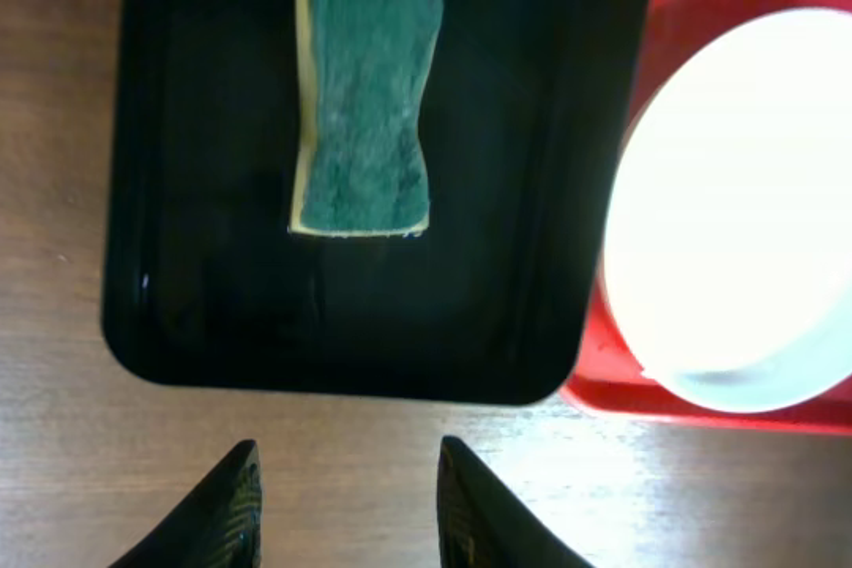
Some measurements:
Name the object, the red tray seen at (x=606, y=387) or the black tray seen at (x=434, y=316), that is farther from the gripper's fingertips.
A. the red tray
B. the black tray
A

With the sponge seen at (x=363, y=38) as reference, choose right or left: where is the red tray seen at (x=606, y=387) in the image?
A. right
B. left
A

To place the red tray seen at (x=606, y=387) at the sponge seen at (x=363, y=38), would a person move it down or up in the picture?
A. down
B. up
B

